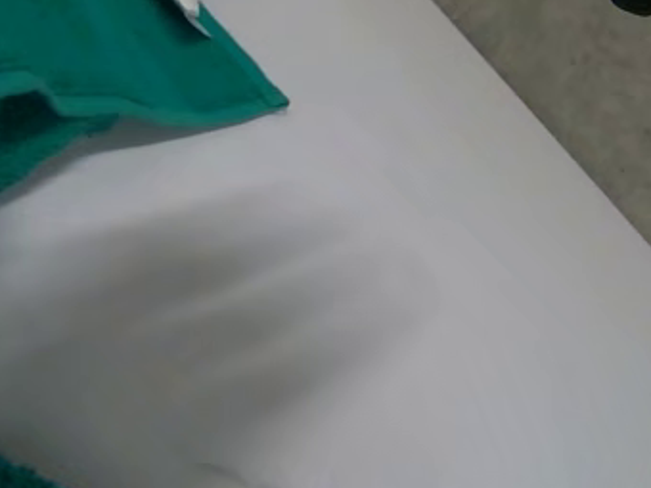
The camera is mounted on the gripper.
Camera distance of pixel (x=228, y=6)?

16.9 in

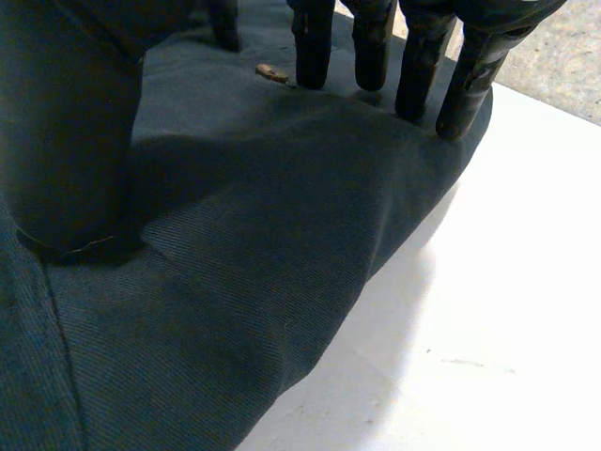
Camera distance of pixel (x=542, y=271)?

7.9 in

